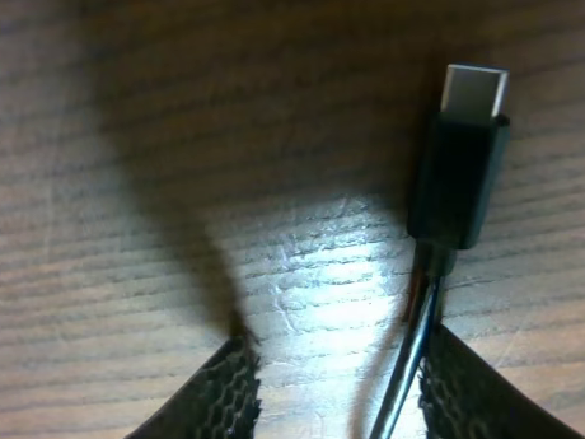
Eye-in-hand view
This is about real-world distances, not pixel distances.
Euclidean the spot at pixel (54,344)–the spot at pixel (482,412)	92mm
viewer distance to the spot at pixel (187,75)	63mm
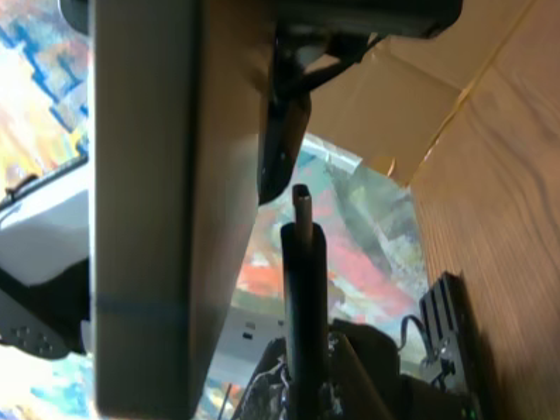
Euclidean the spot at pixel (473,65)–the spot at pixel (19,267)	759mm
viewer distance to the spot at pixel (367,58)	814mm
